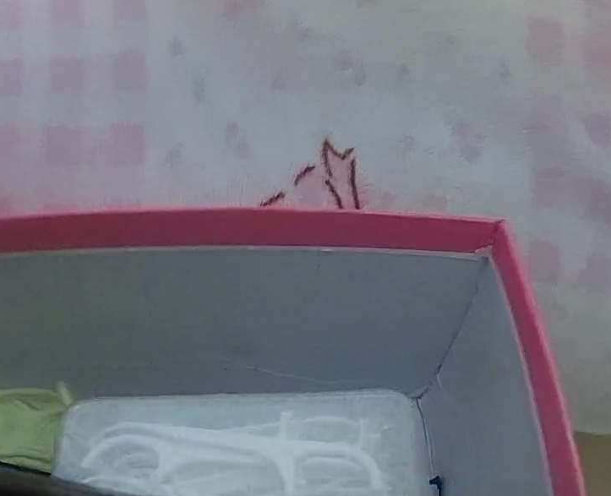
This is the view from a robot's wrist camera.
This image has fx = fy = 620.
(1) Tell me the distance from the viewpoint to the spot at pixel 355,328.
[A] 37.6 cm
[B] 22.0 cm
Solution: B
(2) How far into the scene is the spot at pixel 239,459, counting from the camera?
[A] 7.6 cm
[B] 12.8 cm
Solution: B
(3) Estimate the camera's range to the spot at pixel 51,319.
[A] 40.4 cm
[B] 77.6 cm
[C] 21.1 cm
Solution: C
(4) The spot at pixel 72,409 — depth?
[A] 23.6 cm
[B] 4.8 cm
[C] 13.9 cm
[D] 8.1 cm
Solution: C
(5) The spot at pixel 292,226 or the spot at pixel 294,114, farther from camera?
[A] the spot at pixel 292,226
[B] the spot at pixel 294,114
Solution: B
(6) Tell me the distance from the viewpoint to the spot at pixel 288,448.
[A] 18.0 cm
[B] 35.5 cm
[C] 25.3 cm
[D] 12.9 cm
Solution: D
